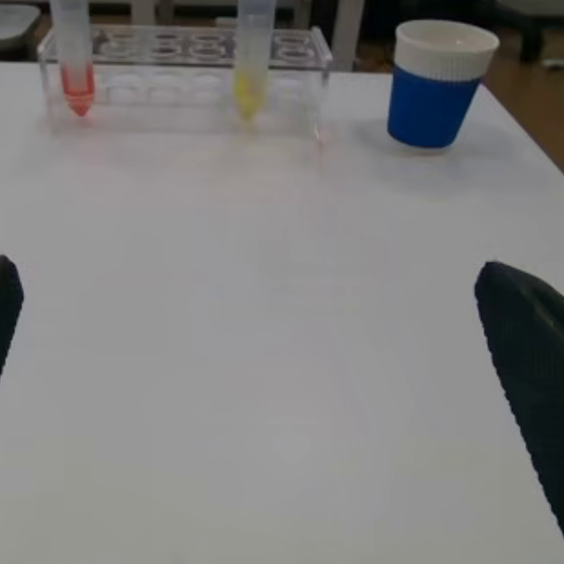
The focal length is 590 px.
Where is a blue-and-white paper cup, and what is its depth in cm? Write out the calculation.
Pixel: (446, 50)
Edge pixels: (436, 149), (449, 22)
Span in the image = √((449 - 436)² + (149 - 22)²) = 128 px
True span ≈ 10.4 cm
Depth = focal length · true span / span in the image = 590 · 10.4 / 128 = 47.9 cm
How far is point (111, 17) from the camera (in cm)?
325.1
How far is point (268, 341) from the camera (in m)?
0.34
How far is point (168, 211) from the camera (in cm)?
43.4
